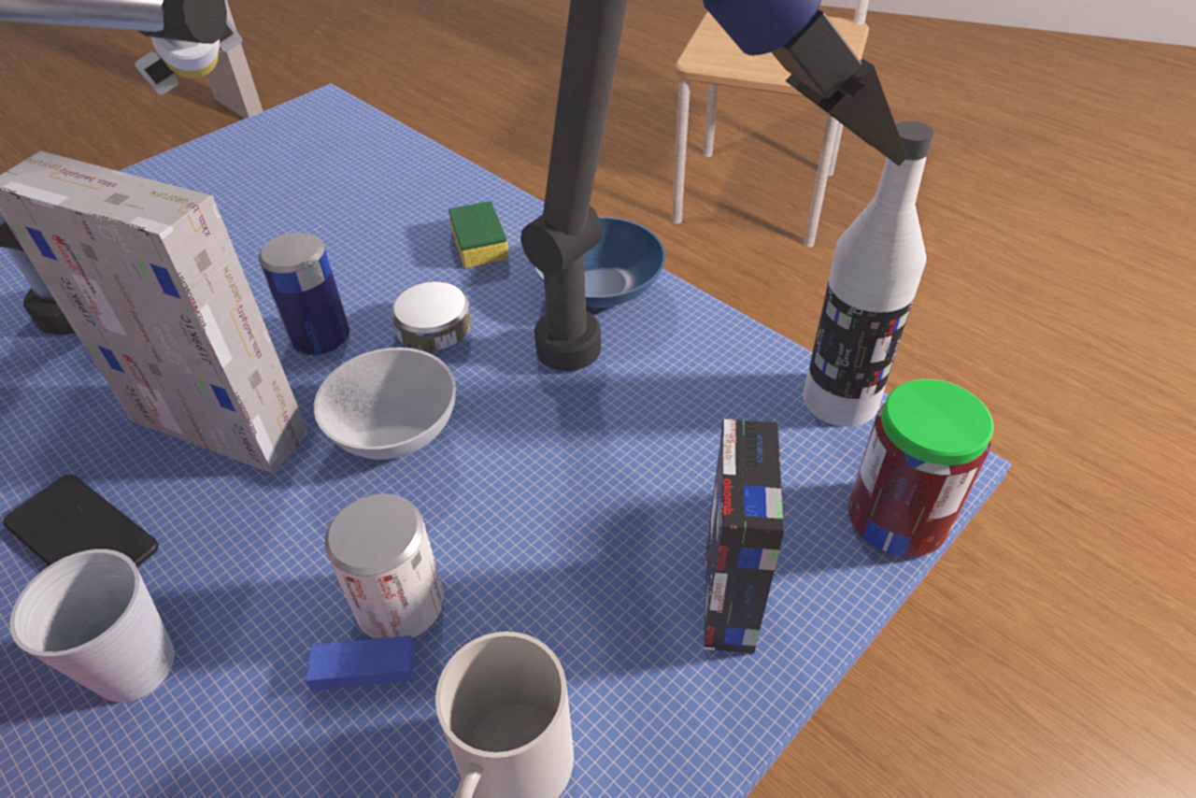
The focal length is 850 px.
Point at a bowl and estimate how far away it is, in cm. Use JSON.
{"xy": [386, 403], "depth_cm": 87.3}
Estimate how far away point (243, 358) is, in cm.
73.4
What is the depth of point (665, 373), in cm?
90.3
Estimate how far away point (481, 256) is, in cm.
102.8
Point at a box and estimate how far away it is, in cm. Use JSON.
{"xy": [157, 304], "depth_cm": 68.5}
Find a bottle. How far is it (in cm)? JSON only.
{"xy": [870, 293], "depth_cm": 72.6}
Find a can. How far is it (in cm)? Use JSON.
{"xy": [431, 317], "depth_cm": 92.0}
